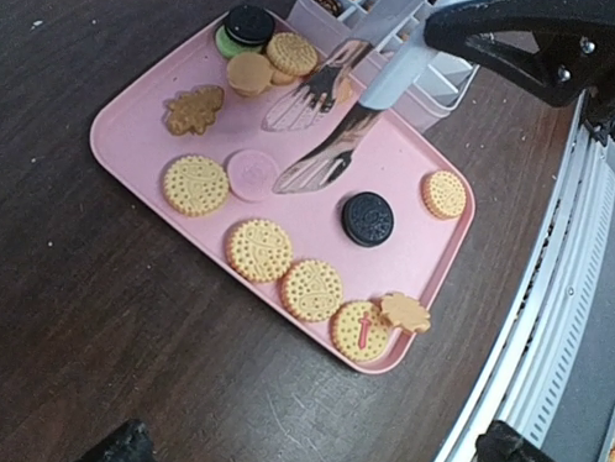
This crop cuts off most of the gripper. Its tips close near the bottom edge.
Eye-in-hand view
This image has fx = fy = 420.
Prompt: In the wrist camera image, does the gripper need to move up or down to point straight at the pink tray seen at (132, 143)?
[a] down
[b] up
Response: [b] up

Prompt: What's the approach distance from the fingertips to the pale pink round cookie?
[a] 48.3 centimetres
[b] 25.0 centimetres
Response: [b] 25.0 centimetres

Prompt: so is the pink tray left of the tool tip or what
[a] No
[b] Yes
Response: [b] Yes

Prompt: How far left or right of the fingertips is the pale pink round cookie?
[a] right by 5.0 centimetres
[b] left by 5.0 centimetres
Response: [b] left by 5.0 centimetres

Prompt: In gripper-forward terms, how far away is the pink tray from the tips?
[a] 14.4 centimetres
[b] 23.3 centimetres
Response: [b] 23.3 centimetres

